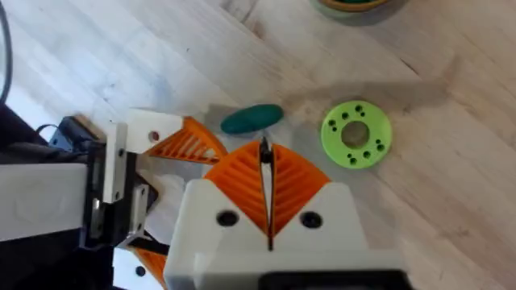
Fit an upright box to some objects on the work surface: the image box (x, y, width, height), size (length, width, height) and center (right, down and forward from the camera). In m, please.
- green plastic disc: [321, 101, 71, 68], [0.087, 0.085, 0.021], [0.128, -0.014, 0.388] m
- teal oval object: [221, 104, 63, 31], [0.083, 0.033, 0.028], [-0.007, -0.037, 0.410] m

